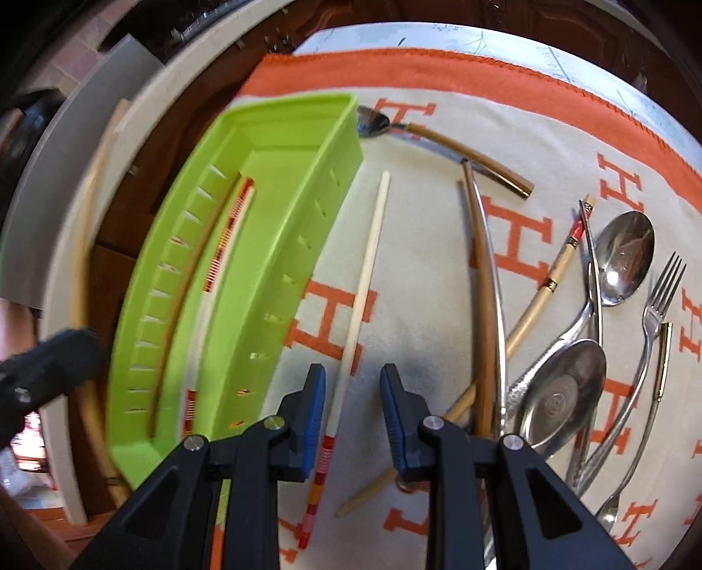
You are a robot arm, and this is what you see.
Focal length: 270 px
Q1. Measured from the camera, is the brown chopstick near 481,272 farther than the point at 377,173? Return a boolean.
A1. false

Q2. Which is closer to the camera if you compare the point at 397,524 and the tray near 281,132?
A2. the point at 397,524

Q3. i need the depth for the wooden-handled spoon near 439,140
I need it in cm.
A3. 13.7 cm

